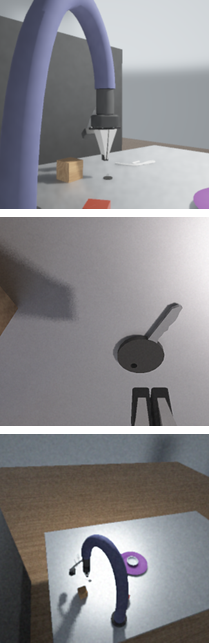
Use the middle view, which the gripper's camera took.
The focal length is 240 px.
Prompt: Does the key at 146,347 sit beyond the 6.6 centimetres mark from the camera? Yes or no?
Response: Yes

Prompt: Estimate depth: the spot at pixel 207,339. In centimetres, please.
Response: 13.1 centimetres from the camera.

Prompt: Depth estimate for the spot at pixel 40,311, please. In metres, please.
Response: It's 0.128 metres away.

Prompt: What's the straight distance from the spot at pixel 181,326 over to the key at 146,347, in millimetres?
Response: Approximately 22 millimetres.

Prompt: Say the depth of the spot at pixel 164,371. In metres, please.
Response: The spot at pixel 164,371 sits about 0.149 metres away.

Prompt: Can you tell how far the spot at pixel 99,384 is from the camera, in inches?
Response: That's 6.3 inches.

